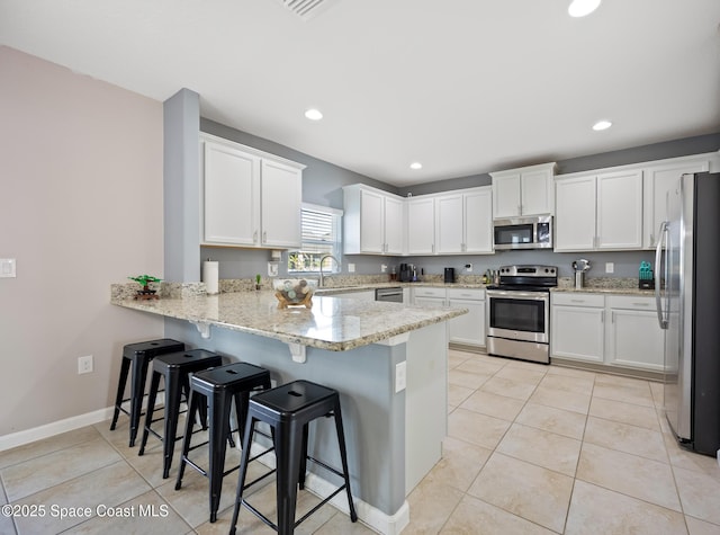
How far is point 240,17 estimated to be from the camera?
1918 millimetres

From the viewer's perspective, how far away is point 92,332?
2.49 meters

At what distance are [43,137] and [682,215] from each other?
4351 mm

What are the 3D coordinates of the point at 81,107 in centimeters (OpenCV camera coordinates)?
(-205, -118, 244)

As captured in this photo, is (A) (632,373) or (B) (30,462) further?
(A) (632,373)

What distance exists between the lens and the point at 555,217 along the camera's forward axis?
420 cm

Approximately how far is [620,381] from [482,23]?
363 centimetres

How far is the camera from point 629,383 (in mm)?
3395

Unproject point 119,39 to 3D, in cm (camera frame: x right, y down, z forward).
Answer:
(-151, -143, 208)

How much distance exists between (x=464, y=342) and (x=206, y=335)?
3.47 meters

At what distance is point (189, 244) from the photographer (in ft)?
8.82

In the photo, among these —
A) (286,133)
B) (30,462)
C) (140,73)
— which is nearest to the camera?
(30,462)

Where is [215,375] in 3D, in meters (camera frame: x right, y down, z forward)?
(-0.74, 0.55, 1.69)

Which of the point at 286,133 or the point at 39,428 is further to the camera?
the point at 286,133

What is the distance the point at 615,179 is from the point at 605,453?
3.11 m

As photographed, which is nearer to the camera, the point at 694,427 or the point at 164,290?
the point at 694,427

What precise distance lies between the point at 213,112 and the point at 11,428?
2790mm

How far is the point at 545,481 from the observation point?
1837mm

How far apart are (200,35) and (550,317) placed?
4304 mm

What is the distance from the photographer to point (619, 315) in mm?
3582

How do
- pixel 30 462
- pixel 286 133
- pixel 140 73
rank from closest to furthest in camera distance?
pixel 30 462, pixel 140 73, pixel 286 133

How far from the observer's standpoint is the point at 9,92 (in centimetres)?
215

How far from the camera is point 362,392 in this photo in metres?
1.53
